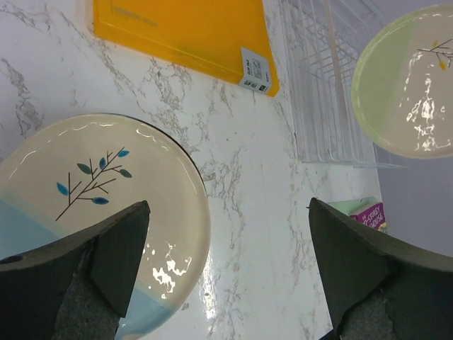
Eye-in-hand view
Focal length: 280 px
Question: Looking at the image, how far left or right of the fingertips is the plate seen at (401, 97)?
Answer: 257 millimetres right

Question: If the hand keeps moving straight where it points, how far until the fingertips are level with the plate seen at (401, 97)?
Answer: approx. 263 millimetres

